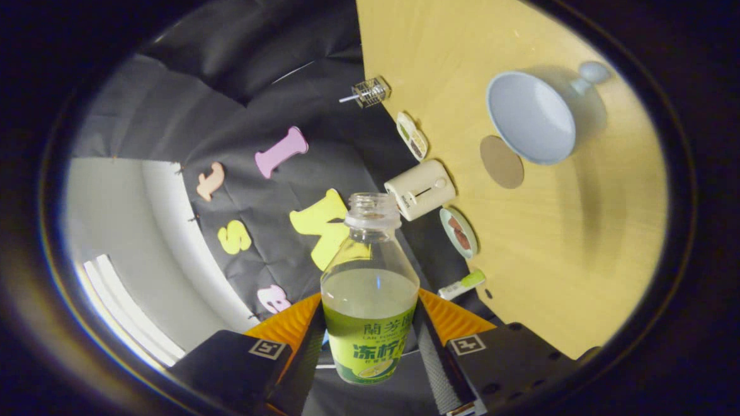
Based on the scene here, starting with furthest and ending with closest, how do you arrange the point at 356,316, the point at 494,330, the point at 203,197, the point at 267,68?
1. the point at 203,197
2. the point at 267,68
3. the point at 356,316
4. the point at 494,330

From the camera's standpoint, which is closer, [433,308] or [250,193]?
[433,308]

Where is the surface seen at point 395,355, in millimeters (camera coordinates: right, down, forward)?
(17, 113, 99)

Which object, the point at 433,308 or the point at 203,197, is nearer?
the point at 433,308

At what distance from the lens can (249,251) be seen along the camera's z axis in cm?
92.6

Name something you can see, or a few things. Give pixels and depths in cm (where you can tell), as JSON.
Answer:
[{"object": "small white box-like gadget", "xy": [419, 189], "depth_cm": 47.2}, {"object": "green-tipped tube", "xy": [462, 285], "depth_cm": 55.1}, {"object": "cup", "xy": [531, 118]}, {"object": "counter", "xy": [552, 280]}, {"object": "round brown coaster", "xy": [501, 162]}, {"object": "bottle", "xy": [368, 291], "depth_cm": 9.4}]

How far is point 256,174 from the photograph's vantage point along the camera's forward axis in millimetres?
899

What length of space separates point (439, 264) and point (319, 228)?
1.827ft

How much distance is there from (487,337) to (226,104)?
125.5 cm

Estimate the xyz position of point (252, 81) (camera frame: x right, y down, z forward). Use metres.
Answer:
(-0.590, -0.728, 0.680)

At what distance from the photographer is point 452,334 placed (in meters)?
0.072

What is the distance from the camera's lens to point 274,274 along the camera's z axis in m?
0.936

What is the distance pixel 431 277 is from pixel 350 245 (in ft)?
2.678

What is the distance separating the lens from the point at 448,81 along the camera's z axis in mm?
257

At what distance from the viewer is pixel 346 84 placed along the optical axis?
2.478 ft

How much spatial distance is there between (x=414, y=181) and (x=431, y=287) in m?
0.613

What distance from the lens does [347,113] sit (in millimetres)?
783

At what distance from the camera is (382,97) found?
511 millimetres
